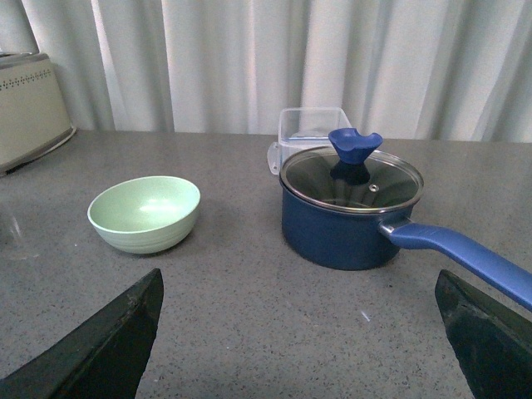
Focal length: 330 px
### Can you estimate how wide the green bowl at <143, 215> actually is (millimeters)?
About 126 mm.

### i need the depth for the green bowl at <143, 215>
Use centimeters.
Depth: 46 cm.

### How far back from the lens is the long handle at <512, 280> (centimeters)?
I'd say 23 cm.

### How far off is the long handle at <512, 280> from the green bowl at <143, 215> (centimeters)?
Estimated: 41 cm.

